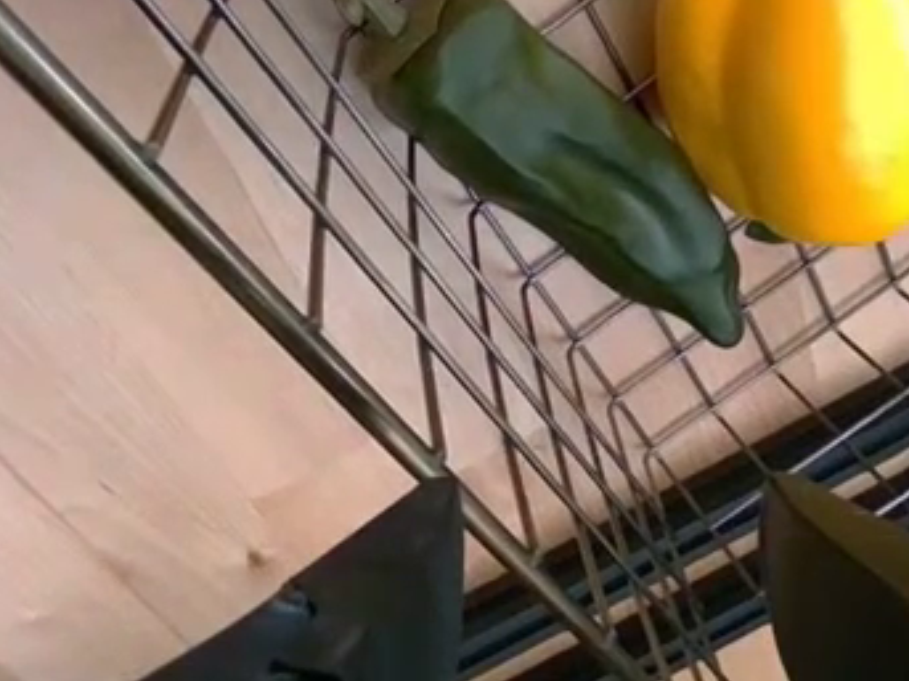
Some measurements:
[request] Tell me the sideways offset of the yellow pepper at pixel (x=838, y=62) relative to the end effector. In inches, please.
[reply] Right by 2.2 inches
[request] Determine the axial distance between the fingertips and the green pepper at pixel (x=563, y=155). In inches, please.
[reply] 4.4 inches
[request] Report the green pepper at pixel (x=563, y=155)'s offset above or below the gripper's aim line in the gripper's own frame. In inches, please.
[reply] Up by 1.4 inches
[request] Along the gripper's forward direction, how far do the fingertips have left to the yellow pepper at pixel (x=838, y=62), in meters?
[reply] 0.092 meters
